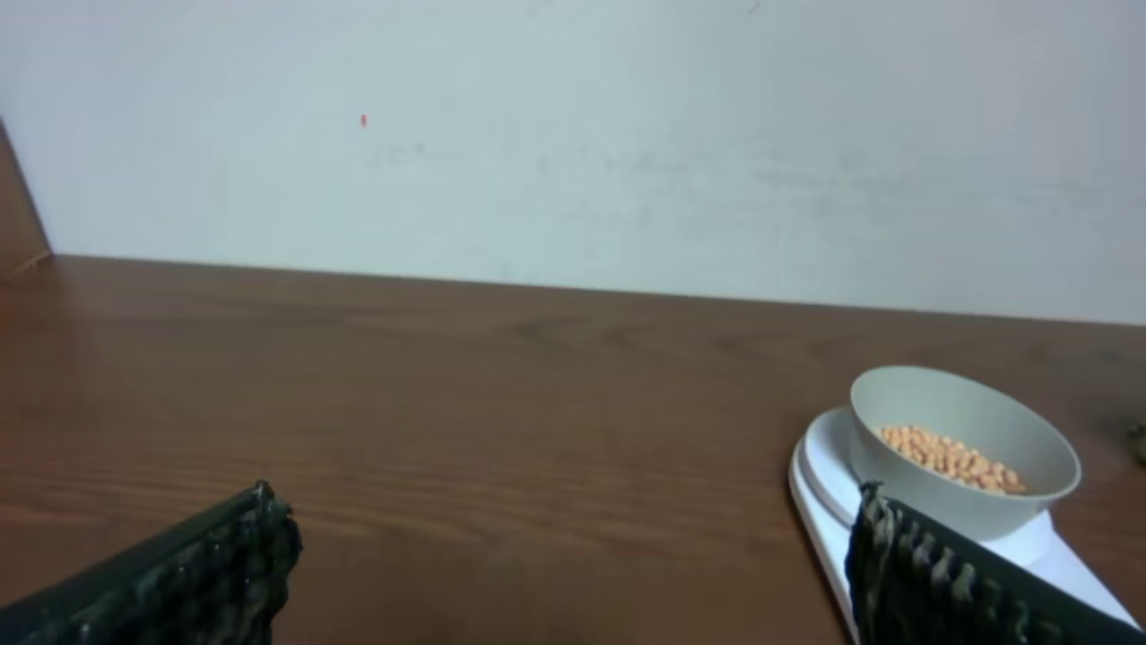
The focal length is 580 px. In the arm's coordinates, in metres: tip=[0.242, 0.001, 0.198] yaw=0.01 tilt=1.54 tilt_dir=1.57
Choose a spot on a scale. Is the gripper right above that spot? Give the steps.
Scale: at (826, 484)
Going straight down, the gripper lands: below the picture
Offset right in the picture ~ 0.163 m
Offset up in the picture ~ 0.193 m
Picture right, in the arm's axes = (cos(yaw), sin(yaw)) = (cos(0.01), sin(0.01)) = (1.000, 0.010)
Picture up, in the arm's axes = (-sin(yaw), cos(yaw)) = (-0.010, 1.000)
Move = offset right * picture right + offset up * picture up = 0.163 * (1.000, 0.010) + 0.193 * (-0.010, 1.000) = (0.161, 0.195) m
Target = tip + move = (0.242, 0.001) + (0.161, 0.195) = (0.403, 0.196) m
Length of the move = sqrt(0.161**2 + 0.195**2) = 0.253 m
Lined up (within 0.02 m)? 0.253 >= 0.02, so no
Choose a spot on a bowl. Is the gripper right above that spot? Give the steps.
Bowl: at (901, 395)
Going straight down, the gripper lands: below the picture
Offset right in the picture ~ 0.227 m
Offset up in the picture ~ 0.249 m
Picture right, in the arm's axes = (cos(yaw), sin(yaw)) = (cos(0.01), sin(0.01)) = (1.000, 0.010)
Picture up, in the arm's axes = (-sin(yaw), cos(yaw)) = (-0.010, 1.000)
Move = offset right * picture right + offset up * picture up = 0.227 * (1.000, 0.010) + 0.249 * (-0.010, 1.000) = (0.225, 0.251) m
Target = tip + move = (0.242, 0.001) + (0.225, 0.251) = (0.467, 0.252) m
Length of the move = sqrt(0.225**2 + 0.251**2) = 0.337 m
Lined up (within 0.02 m)? 0.337 >= 0.02, so no
